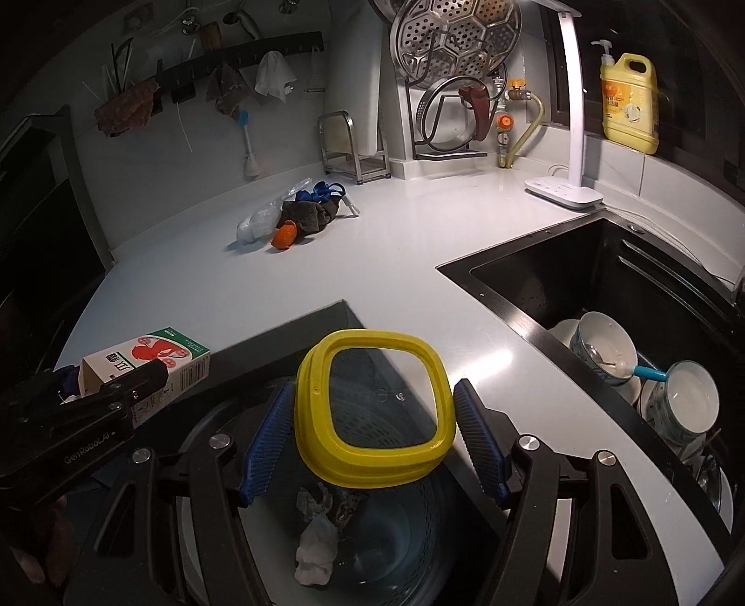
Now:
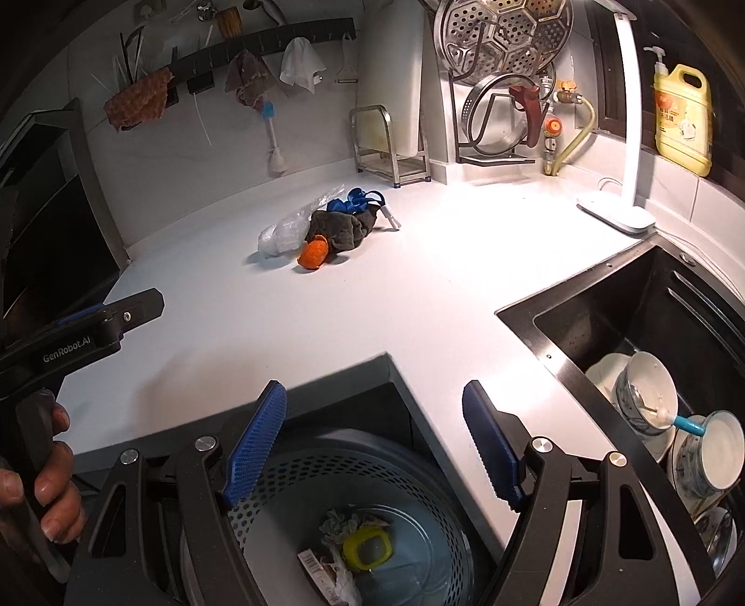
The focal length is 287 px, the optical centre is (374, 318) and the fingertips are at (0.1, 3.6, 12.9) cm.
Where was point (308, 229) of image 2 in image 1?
[279, 217]
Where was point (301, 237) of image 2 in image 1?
[273, 223]
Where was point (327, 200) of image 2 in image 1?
[295, 191]
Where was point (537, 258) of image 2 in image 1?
[480, 229]
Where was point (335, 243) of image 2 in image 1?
[302, 226]
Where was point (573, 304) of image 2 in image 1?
[519, 268]
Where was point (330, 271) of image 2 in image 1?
[298, 250]
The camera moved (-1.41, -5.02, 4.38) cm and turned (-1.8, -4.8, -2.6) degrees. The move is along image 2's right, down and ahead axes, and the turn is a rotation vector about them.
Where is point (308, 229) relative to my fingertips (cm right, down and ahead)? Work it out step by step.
In image 1: (279, 217)
Lens distortion: too large to triangulate
Depth by eye ≈ 31.9 cm
Right of the camera ≈ -7.8 cm
Down from the camera ≈ -10.4 cm
From the fingertips = (right, down, depth) - fingertips = (-7.8, -10.4, 31.9) - (0.1, 3.6, 12.9) = (-7.9, -14.0, 19.0) cm
Would the fingertips close on that exact spot? no
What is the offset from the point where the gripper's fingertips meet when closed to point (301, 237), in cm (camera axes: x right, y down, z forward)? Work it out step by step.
In image 1: (273, 223)
Lens distortion: too large to triangulate
Depth by eye ≈ 31.8 cm
Right of the camera ≈ -8.5 cm
Down from the camera ≈ -9.5 cm
From the fingertips = (right, down, depth) - fingertips = (-8.5, -9.5, 31.8) - (0.1, 3.6, 12.9) = (-8.6, -13.1, 18.9) cm
Would the fingertips close on that exact spot? no
